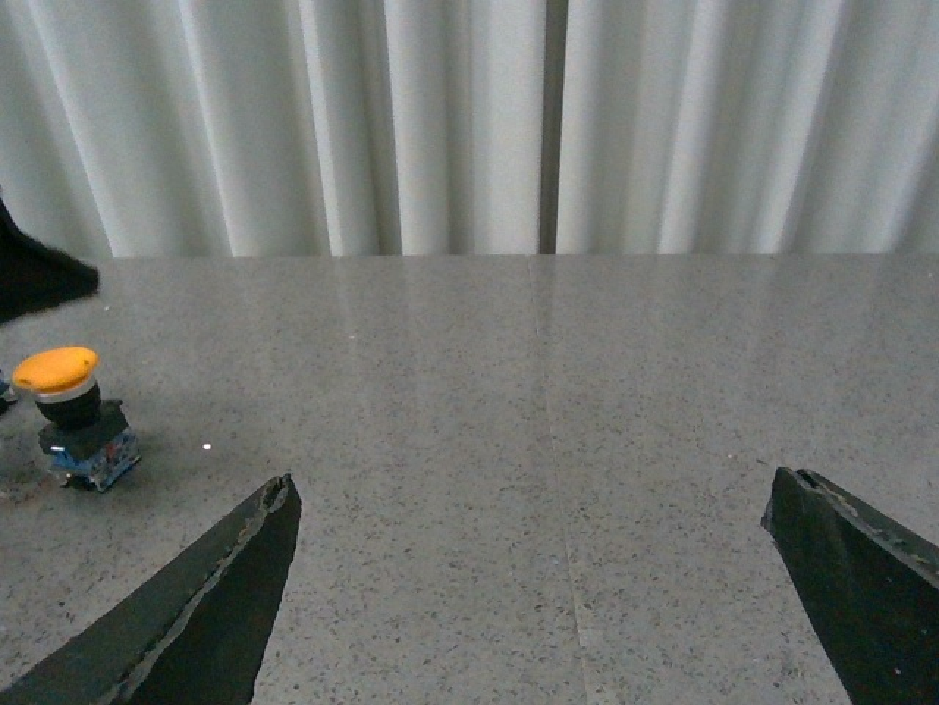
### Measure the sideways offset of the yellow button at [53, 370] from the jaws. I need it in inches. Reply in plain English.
Taken left-right from the claw, the yellow button at [53, 370] is located 8.9 in left.

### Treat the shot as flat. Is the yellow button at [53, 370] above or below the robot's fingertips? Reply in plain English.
The yellow button at [53, 370] appears above the robot's fingertips in the shot.

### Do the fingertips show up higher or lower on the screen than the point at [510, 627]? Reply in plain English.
In the 2D image, the fingertips appear higher than the point at [510, 627].

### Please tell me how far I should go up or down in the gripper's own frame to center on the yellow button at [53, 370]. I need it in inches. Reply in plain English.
The up/down offset of the yellow button at [53, 370] from the tool axis, in the tool frame, is 3.4 in down.

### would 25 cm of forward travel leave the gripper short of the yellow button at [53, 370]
Nope

